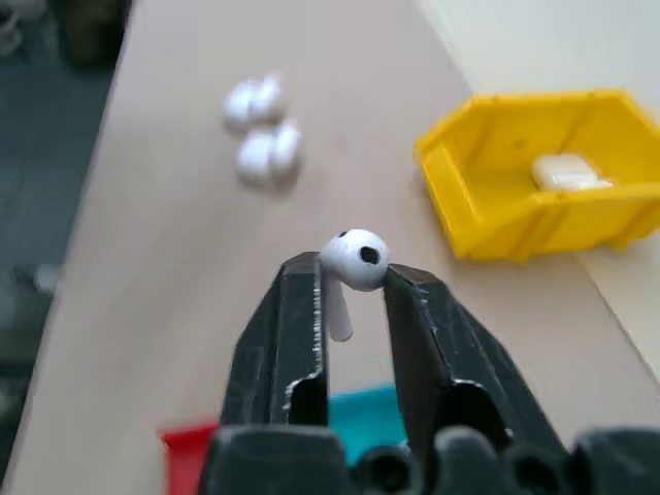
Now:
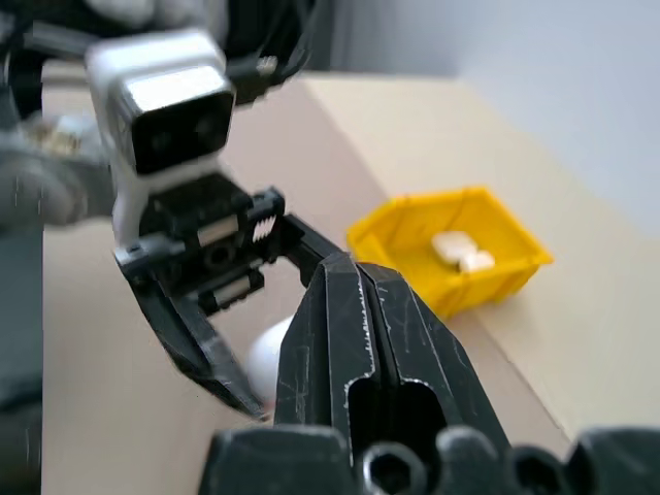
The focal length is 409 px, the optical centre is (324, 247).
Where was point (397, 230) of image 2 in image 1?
[483, 142]
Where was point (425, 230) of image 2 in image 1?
[526, 147]
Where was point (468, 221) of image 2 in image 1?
[594, 140]
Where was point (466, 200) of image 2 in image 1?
[592, 107]
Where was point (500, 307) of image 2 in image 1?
[624, 259]
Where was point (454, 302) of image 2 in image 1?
[543, 234]
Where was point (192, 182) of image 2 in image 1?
out of view
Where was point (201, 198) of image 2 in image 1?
out of view
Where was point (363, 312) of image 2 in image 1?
on the gripper
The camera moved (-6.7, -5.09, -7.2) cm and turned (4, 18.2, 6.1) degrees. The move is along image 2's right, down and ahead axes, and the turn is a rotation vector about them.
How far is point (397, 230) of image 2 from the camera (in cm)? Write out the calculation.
Match in image 1: (483, 142)
Lens distortion: small
Without the rotation = (483, 142) rotated by (-4, -18.2, -6.1) degrees = (335, 169)
Shift in x = 335 − 397 = -62 px
Pixels from centre = 335 − 324 = 11 px
Depth = (focal length × move right − pixels from centre × move ahead) / shift = (409 × (-6.7) − 11 × (-7.2)) / (-62) = (-2740.3 − (-79.2)) / (-62) = -2661.1 / (-62) = 42.9 cm
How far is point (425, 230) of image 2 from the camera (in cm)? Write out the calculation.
Match in image 1: (526, 147)
Lens distortion: small
Without the rotation = (526, 147) rotated by (-4, -18.2, -6.1) degrees = (372, 172)
Shift in y = 172 − 230 = -58 px
Pixels from centre = 172 − 247 = -75 px
Depth = (focal length × move down − pixels from centre × move ahead) / shift = (409 × (-5.09) − (-75) × (-7.2)) / (-58) = (-2081.81 − 540) / (-58) = -2621.81 / (-58) = 45.2 cm
